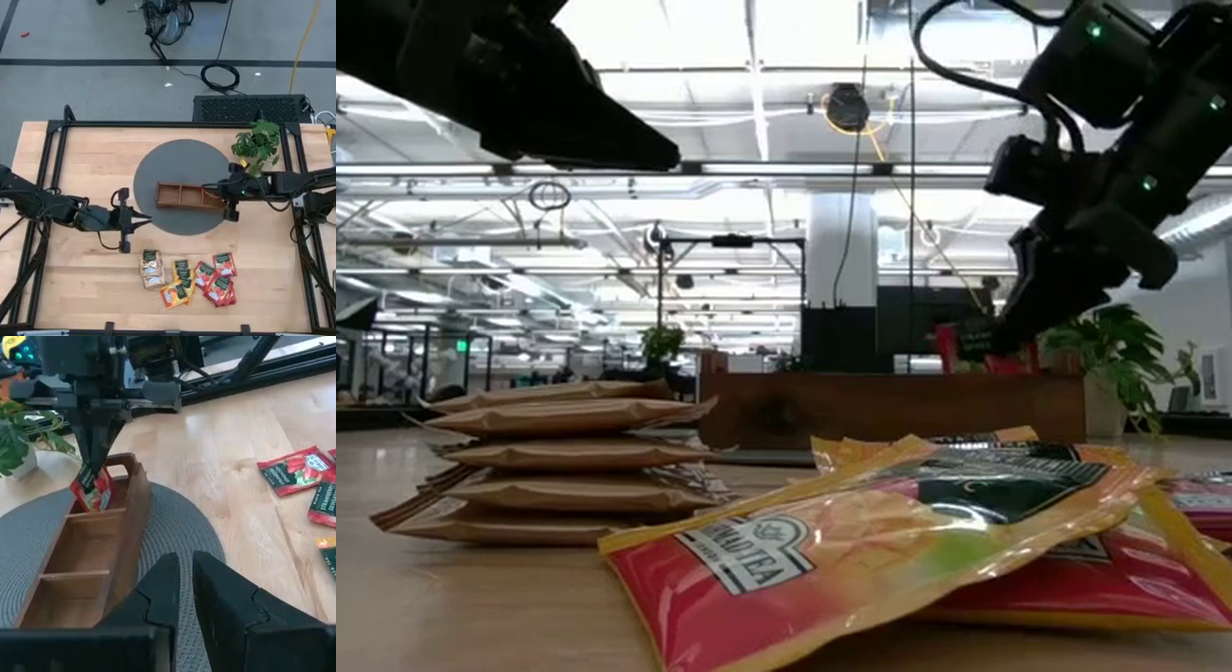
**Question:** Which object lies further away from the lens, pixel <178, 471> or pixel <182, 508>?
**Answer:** pixel <178, 471>

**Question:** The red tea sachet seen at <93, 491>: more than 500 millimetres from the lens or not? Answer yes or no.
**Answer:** no

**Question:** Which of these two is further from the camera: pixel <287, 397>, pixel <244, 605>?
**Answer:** pixel <287, 397>

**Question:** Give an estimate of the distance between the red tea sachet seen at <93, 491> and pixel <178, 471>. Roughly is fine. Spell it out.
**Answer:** one hundred thirty-six millimetres

